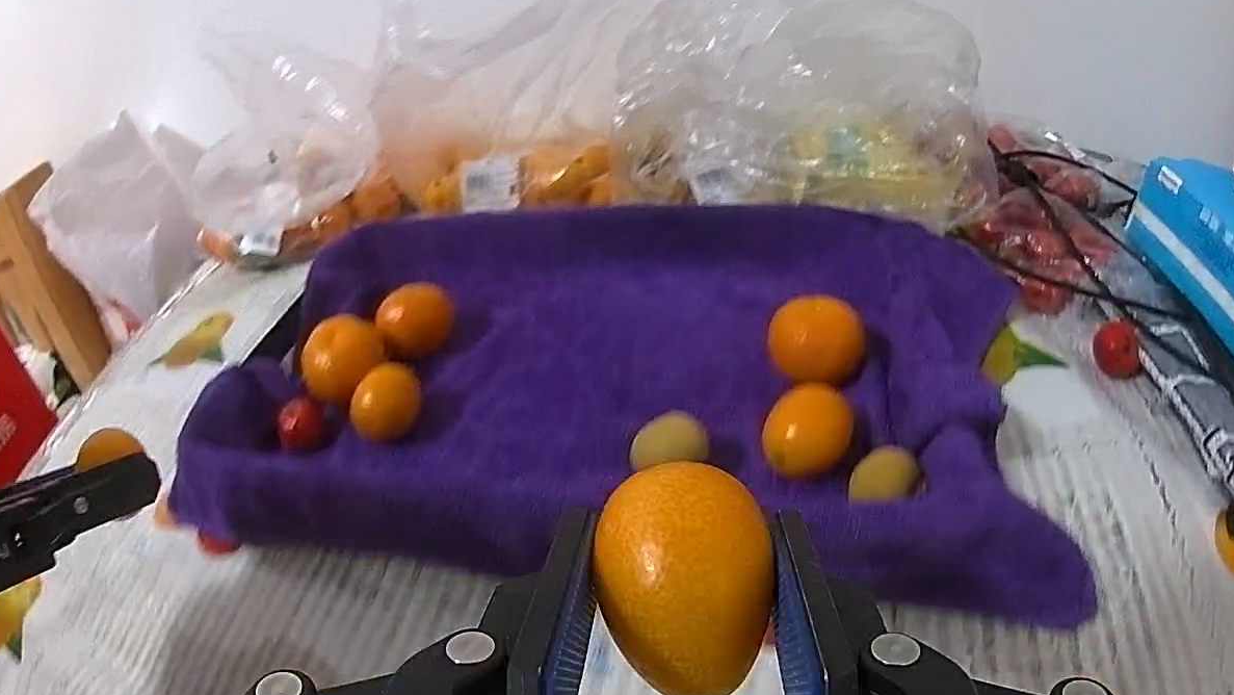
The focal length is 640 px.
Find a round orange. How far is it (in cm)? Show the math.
Location: (817, 339)
Edge pixels: (767, 340), (864, 340)
Apparent span = 864 - 767 = 97 px
True span: about 4.1 cm
Distance from the camera = focal length * true span / apparent span = 640 * 4.1 / 97 = 27.1 cm
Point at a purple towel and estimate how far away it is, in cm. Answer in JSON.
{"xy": [593, 320], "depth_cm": 32.6}
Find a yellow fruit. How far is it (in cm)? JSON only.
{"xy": [684, 556], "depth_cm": 10.0}
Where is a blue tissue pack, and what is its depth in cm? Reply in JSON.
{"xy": [1187, 199], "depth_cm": 25.7}
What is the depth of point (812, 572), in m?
0.095
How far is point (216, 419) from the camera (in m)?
0.245
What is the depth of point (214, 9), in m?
0.447
